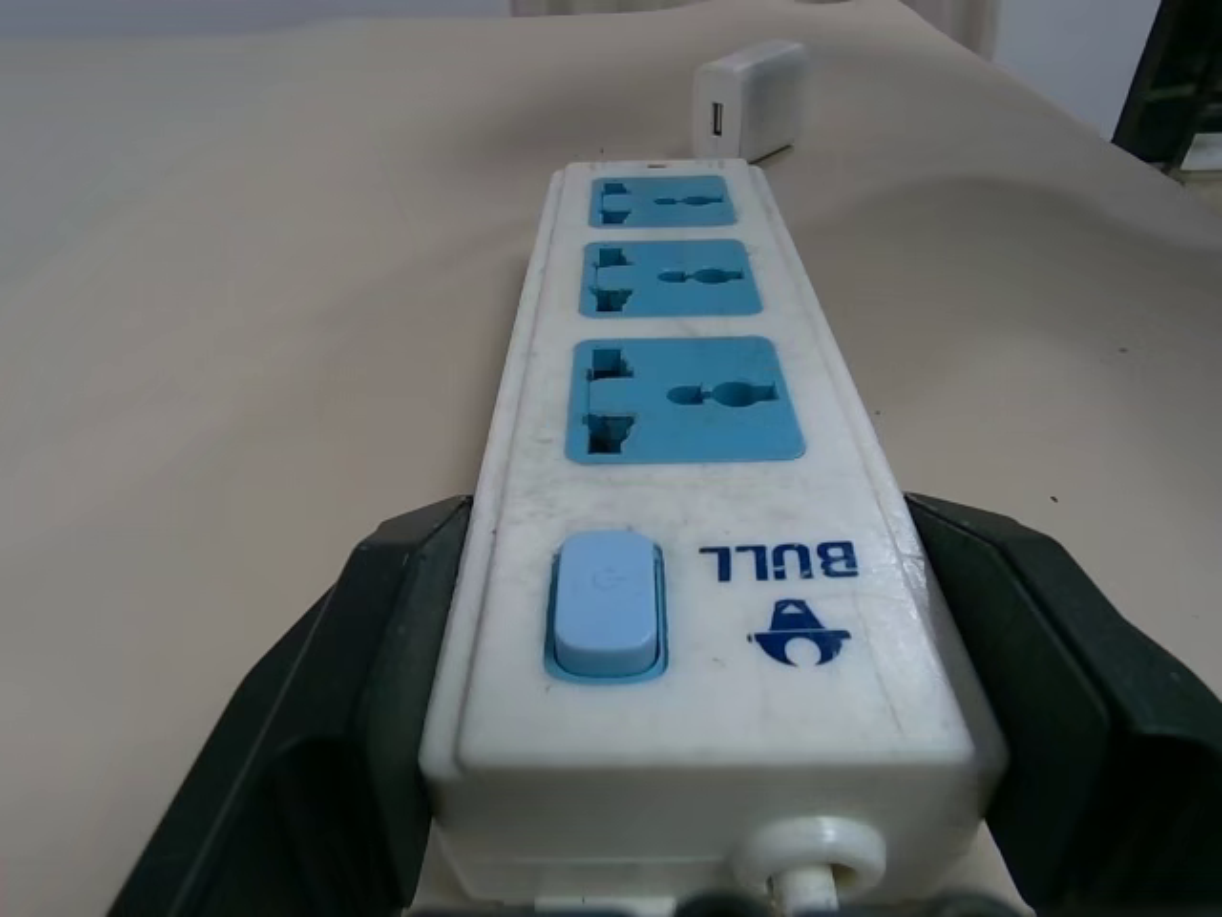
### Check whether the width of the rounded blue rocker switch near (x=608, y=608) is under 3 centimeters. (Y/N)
Y

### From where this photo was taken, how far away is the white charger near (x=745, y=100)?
24.7 centimeters

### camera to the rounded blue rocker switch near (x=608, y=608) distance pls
7.5 centimeters

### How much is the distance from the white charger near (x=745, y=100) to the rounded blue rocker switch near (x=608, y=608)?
22.3 centimeters

